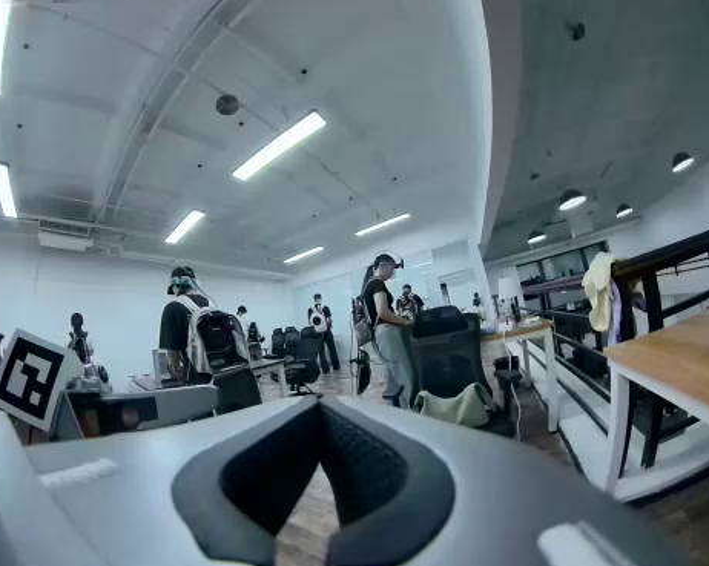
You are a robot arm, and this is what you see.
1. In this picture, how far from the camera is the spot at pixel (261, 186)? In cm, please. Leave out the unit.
385.7
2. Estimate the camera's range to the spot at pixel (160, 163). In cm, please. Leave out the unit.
247.3
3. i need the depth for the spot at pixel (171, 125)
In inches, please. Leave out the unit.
78.3
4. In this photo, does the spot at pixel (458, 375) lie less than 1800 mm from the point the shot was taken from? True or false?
true
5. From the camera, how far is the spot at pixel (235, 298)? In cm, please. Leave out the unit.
522.5
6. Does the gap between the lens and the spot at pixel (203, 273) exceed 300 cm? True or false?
true
